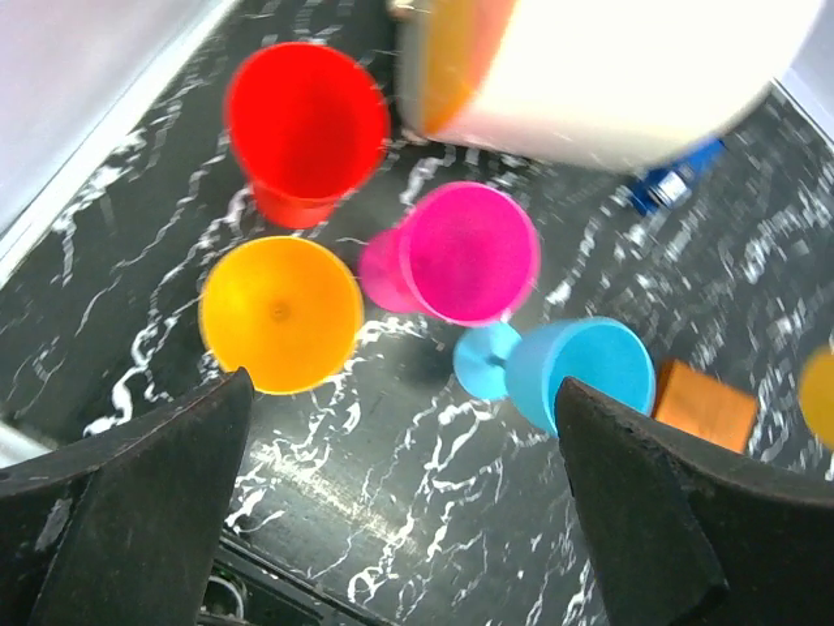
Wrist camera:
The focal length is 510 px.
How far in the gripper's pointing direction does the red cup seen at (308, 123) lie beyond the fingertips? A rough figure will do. 21 centimetres ahead.
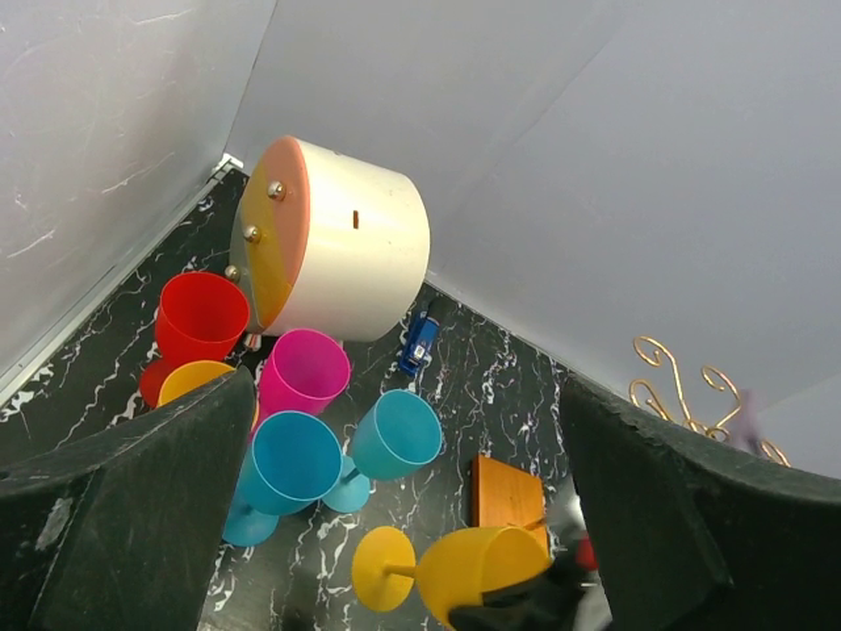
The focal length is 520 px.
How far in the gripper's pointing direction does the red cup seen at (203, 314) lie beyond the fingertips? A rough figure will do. 27 centimetres ahead.
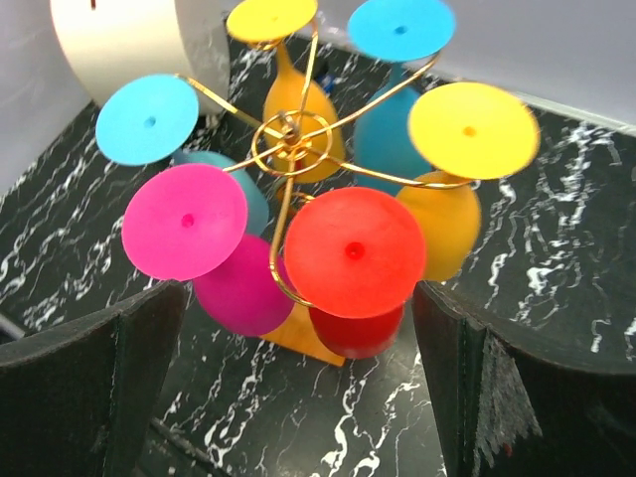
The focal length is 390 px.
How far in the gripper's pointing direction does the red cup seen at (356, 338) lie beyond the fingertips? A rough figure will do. 5 centimetres ahead.
